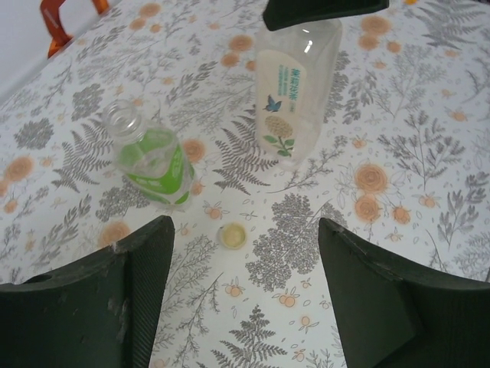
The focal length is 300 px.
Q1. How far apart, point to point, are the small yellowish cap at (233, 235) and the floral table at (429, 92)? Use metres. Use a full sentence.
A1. The direct distance between the small yellowish cap at (233, 235) and the floral table at (429, 92) works out to 0.340 metres.

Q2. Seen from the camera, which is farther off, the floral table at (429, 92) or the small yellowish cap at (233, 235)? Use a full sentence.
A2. Between the floral table at (429, 92) and the small yellowish cap at (233, 235), the more distant from the lens is the floral table.

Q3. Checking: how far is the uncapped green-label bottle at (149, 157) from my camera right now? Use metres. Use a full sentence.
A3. Relative to the camera, the uncapped green-label bottle at (149, 157) sits at a depth of 0.273 metres.

